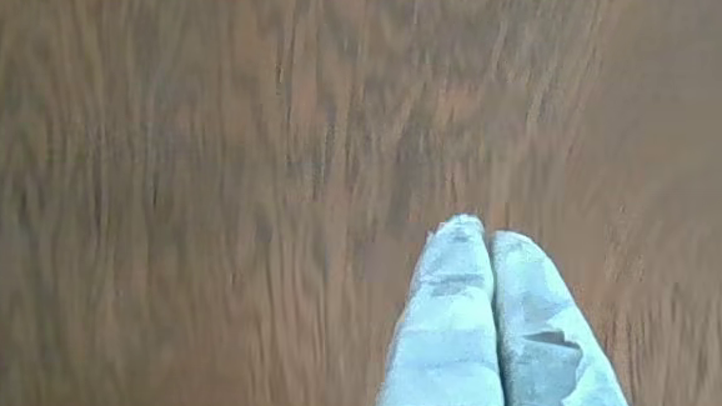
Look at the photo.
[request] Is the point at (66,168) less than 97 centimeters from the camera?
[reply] Yes.
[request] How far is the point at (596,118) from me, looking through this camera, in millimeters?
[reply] 554 millimeters.
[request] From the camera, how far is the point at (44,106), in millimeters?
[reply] 575 millimeters.
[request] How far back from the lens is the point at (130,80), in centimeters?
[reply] 57.2 centimeters.
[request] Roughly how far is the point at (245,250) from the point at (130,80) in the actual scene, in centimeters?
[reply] 13.9 centimeters.
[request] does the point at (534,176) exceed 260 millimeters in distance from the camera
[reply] Yes.
